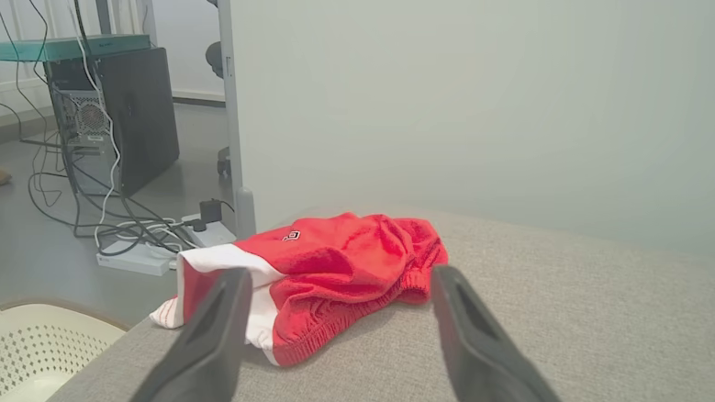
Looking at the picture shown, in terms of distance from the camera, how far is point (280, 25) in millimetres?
827

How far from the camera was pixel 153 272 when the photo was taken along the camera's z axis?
1.120 metres

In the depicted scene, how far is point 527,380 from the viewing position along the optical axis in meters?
0.070

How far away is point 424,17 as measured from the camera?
29.29 inches

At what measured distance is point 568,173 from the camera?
0.745 m

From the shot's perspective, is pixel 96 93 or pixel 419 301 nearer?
pixel 419 301

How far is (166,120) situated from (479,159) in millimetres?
1528

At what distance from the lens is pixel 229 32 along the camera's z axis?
848 mm

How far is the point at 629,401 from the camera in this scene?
25.4 centimetres

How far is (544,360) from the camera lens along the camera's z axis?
0.286 meters

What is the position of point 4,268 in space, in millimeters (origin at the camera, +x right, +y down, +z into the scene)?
(-924, 174, 1129)

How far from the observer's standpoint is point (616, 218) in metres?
0.741

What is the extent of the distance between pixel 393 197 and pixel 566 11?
0.389 m

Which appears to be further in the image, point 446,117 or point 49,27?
point 49,27

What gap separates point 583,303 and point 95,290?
3.550 ft

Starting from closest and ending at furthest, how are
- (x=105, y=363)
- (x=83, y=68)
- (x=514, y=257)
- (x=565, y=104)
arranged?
(x=105, y=363)
(x=514, y=257)
(x=565, y=104)
(x=83, y=68)

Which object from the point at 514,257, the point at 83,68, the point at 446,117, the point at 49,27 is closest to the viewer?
the point at 514,257

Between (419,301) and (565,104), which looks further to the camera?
(565,104)

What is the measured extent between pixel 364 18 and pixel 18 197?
1.475 meters

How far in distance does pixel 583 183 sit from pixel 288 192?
547mm

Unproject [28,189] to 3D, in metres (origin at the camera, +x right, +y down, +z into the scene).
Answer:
(-1.211, -0.044, 1.628)

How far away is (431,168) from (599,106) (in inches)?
10.84

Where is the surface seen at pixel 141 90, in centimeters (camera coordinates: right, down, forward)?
(-78.4, -40.0, 166.4)
